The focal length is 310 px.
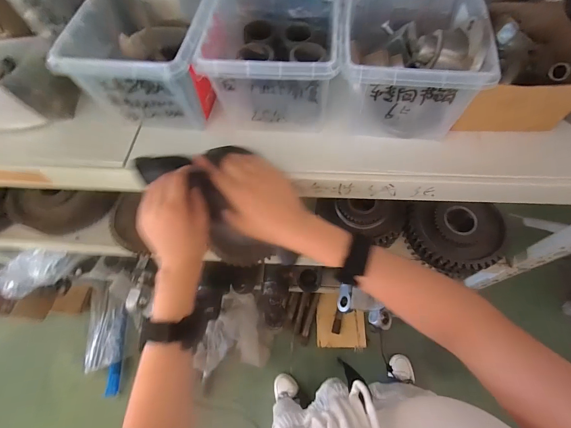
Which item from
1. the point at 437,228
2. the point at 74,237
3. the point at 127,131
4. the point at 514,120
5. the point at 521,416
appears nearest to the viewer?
the point at 521,416

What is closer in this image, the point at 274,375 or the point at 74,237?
the point at 74,237

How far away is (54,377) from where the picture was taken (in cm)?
143.3

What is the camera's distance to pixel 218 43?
0.431 meters

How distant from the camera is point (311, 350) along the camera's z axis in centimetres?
128.3

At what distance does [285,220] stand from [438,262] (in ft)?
1.438

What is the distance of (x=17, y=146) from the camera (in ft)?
1.596

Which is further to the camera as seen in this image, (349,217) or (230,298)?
(230,298)

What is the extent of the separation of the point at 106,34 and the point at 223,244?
44.2 centimetres

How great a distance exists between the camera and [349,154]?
44.1 centimetres

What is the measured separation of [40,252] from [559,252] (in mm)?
1346

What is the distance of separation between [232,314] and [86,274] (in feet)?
1.743

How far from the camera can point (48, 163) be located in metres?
0.508

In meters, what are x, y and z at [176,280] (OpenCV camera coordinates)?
(-0.126, 0.077, 0.372)

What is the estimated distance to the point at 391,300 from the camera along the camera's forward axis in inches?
13.43

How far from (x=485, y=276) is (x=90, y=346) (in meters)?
1.474

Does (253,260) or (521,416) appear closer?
(521,416)

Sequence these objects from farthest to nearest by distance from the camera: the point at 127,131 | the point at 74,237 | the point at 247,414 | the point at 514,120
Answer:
the point at 247,414 → the point at 74,237 → the point at 127,131 → the point at 514,120

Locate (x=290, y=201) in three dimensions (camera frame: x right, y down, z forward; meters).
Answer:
(0.007, -0.016, 0.364)

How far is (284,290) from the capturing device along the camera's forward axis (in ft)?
3.489

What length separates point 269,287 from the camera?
41.74 inches

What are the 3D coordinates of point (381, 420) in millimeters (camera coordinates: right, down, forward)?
(72, 153, 231)

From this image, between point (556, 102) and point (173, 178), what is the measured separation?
46.0 cm
